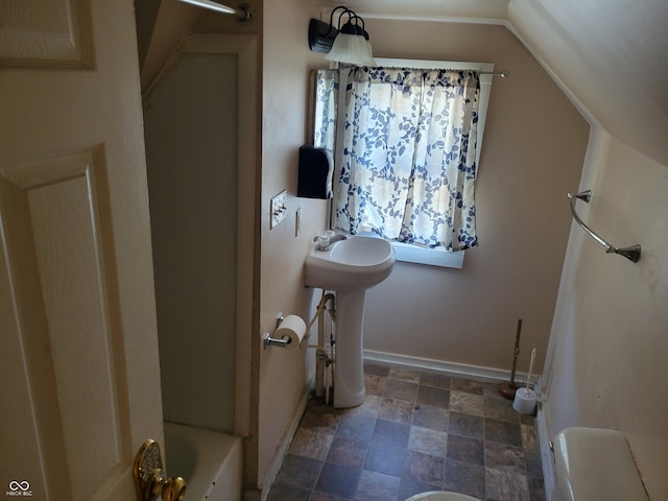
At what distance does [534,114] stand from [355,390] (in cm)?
172

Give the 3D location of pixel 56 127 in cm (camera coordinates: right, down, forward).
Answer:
(-34, -15, 62)

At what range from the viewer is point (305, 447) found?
8.07 ft

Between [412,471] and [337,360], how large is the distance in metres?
0.65

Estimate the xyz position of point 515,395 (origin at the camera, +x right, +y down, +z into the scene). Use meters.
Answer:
(1.03, 0.82, 2.88)

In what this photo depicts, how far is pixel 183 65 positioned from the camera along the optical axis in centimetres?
166

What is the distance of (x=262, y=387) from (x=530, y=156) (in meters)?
1.78

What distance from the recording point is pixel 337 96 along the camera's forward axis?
2.67 metres

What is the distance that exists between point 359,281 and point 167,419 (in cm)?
103

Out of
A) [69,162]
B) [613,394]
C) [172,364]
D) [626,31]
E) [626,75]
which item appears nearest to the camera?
[69,162]

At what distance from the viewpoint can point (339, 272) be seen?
2.43 m

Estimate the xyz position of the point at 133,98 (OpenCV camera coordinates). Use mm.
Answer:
(-304, -230, 769)

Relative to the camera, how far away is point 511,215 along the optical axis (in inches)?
108

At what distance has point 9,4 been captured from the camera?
0.54m

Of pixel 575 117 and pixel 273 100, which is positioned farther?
pixel 575 117

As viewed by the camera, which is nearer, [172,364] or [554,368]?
[172,364]

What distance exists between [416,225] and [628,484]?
5.86 feet

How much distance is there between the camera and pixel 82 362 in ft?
2.31

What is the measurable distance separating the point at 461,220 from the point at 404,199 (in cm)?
33

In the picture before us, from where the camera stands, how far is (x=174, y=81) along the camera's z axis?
168 cm

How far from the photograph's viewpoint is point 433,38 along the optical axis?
258cm

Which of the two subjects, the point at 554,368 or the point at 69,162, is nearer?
the point at 69,162

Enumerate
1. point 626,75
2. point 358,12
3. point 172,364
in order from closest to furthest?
1. point 626,75
2. point 172,364
3. point 358,12
